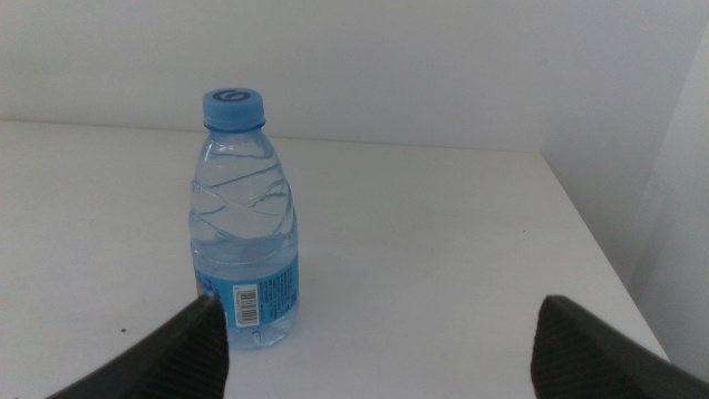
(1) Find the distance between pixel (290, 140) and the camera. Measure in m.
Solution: About 0.637 meters.
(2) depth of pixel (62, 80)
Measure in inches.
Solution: About 24.9 inches.
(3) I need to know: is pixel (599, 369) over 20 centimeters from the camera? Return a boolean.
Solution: False
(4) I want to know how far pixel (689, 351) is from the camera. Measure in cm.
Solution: About 55.1 centimeters.
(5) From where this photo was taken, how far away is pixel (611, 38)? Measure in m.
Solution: About 0.571 meters.
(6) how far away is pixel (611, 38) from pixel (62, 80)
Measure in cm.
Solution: About 65.7 centimeters.
